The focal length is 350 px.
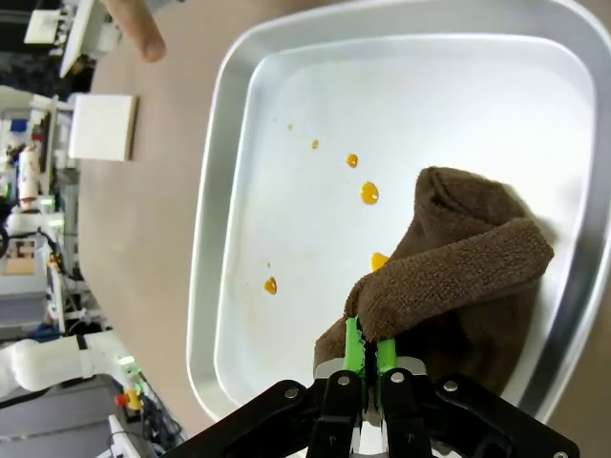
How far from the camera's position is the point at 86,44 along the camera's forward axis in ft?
3.892

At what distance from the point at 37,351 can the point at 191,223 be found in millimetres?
635

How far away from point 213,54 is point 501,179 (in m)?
0.307

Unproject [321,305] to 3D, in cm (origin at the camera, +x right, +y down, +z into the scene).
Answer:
(1.4, 4.6, 23.7)

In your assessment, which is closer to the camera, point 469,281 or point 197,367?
point 469,281

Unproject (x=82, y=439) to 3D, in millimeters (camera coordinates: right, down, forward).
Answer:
(-2169, 1995, 2574)

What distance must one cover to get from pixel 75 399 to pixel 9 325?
6.419 ft

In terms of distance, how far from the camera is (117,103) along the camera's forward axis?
1.551 feet

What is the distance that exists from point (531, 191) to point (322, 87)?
15.4cm

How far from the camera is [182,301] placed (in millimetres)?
383

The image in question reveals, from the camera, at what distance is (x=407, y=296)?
11.6 cm

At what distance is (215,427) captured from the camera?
0.081 metres

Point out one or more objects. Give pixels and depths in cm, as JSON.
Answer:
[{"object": "brown cloth", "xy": [457, 266], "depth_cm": 11.3}, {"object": "steel tray", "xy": [229, 191], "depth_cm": 30.2}]

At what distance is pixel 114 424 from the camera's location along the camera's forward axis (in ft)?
3.124

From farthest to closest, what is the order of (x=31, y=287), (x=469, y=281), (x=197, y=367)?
1. (x=31, y=287)
2. (x=197, y=367)
3. (x=469, y=281)

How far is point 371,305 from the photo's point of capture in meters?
0.120

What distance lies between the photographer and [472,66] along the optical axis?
155 mm

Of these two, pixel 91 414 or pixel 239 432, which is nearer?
pixel 239 432
